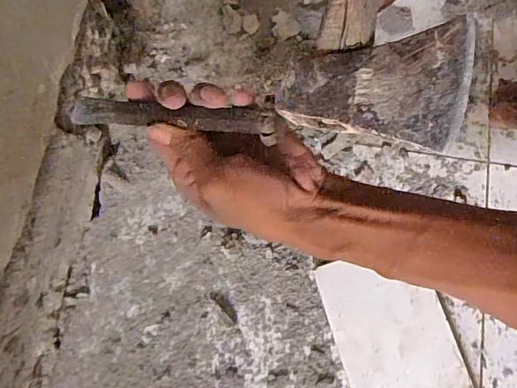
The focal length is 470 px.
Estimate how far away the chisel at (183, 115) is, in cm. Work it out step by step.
Endpoints: (69, 110), (272, 122)
True span ≈ 13.3 cm
Apparent span = √((272 − 69)² + (122 − 110)²) = 203 px
Depth = focal length × true span / apparent span = 470 × 13.3 / 203 = 30.8 cm
